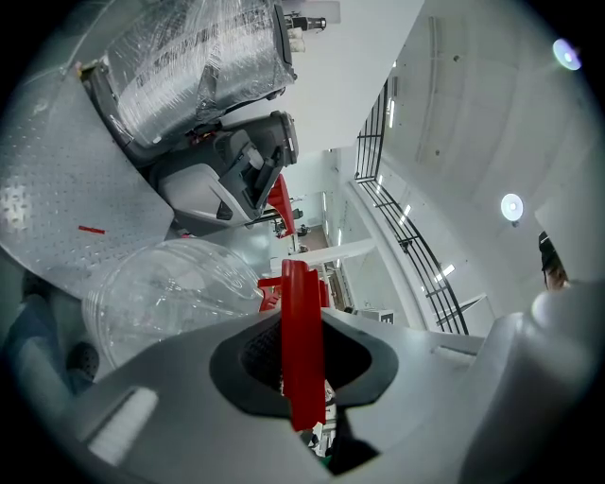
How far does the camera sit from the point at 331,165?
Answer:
about 499.5 centimeters
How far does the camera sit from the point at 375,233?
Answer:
about 304.2 centimeters
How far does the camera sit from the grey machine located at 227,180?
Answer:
about 64.8 centimeters
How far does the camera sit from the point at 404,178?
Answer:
about 441.9 centimeters
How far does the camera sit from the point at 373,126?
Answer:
about 306.1 centimeters
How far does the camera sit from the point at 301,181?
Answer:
about 541.0 centimeters
